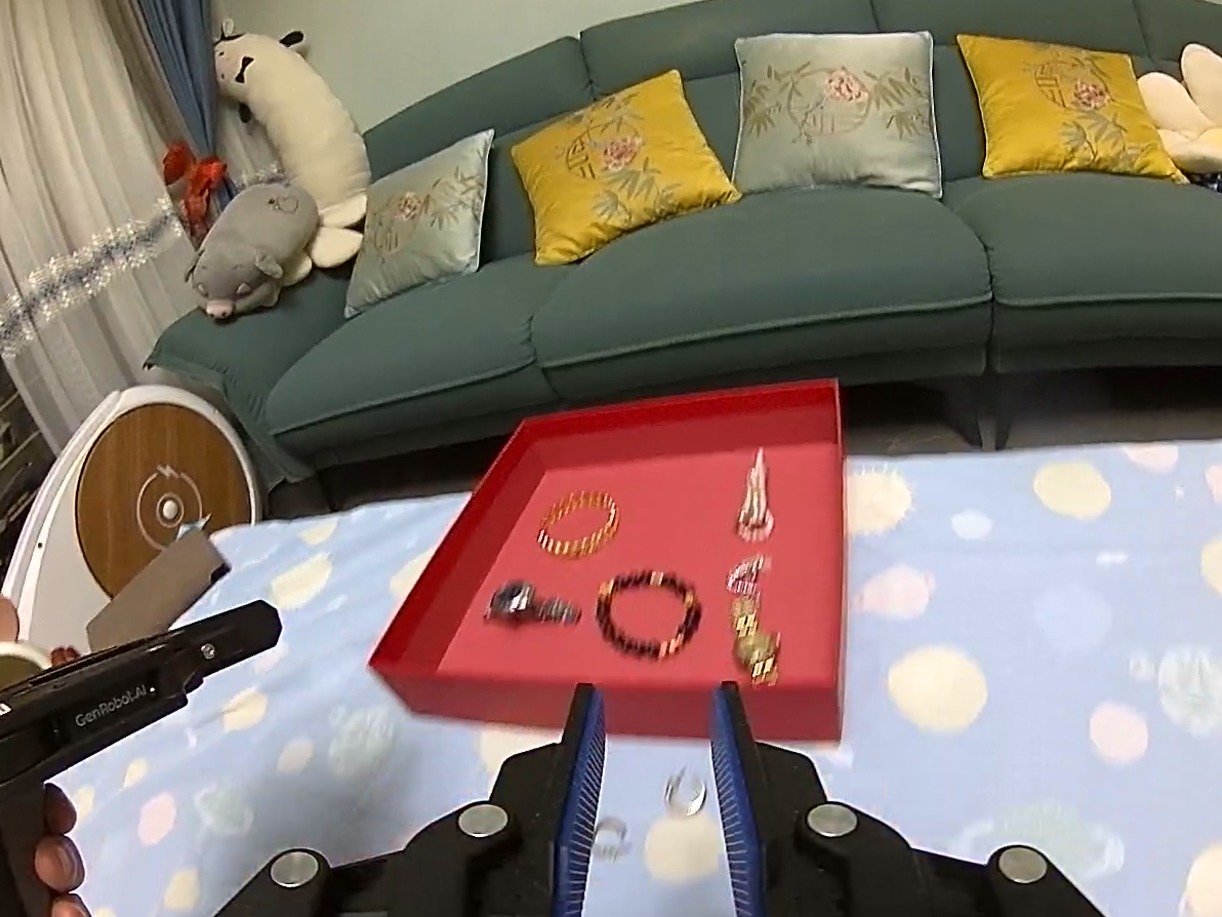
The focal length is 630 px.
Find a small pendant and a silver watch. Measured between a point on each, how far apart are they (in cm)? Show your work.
Small pendant: pixel (745, 575), depth ≈ 35.5 cm
Silver watch: pixel (532, 606), depth ≈ 36.9 cm
Difference across the image ≈ 12.6 cm
Depth difference = 36.9 − 35.5 = 1.4 cm
Distance = √(difference across the image² + depth difference²) = √(12.6² + 1.4²) = 12.7 cm
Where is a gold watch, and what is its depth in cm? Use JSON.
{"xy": [756, 650], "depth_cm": 30.1}
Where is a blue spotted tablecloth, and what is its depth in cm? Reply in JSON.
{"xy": [1114, 691], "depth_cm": 22.5}
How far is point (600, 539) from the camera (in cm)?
41.4
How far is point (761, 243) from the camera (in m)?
0.889
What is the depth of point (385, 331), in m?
1.124
